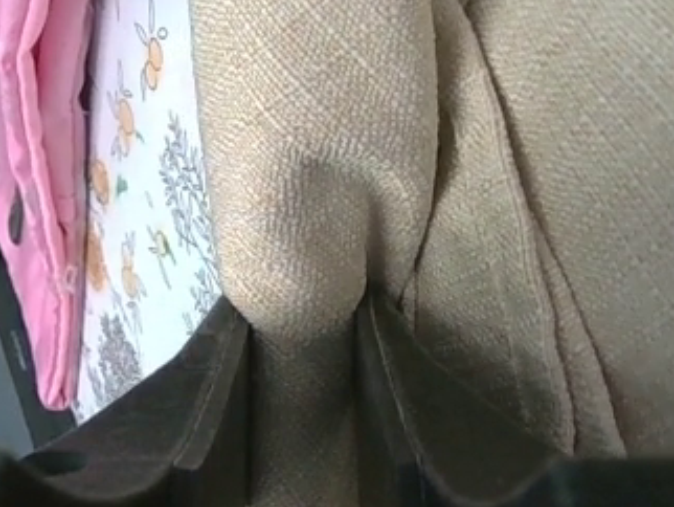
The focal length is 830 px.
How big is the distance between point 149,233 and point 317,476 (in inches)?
5.86

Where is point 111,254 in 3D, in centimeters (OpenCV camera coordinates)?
(-8.3, 0.0, 30.0)

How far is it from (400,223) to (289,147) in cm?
2.1

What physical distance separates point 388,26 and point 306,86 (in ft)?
0.045

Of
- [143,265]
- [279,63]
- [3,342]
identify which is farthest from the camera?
[3,342]

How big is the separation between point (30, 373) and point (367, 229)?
0.419 m

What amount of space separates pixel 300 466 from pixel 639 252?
5.9cm

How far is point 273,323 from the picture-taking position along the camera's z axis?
0.120 m

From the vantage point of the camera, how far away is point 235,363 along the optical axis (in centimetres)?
10.9

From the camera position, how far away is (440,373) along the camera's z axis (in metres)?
0.108

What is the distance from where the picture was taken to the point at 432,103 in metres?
0.117

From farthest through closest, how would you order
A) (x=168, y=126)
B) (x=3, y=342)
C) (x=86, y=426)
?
(x=3, y=342)
(x=168, y=126)
(x=86, y=426)

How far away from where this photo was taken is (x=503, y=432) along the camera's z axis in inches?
3.37

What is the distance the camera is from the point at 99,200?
301 mm

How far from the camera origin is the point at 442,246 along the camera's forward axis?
0.127m

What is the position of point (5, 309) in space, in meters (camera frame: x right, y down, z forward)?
(-0.214, 0.036, 0.527)

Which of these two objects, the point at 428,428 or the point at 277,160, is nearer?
the point at 428,428

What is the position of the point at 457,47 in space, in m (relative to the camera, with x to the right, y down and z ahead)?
(0.017, -0.030, 0.117)

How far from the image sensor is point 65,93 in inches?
10.84

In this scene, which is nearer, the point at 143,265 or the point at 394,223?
the point at 394,223

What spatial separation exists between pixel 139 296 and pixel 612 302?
202 mm

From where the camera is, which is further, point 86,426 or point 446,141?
point 446,141

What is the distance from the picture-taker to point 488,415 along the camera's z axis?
90 mm
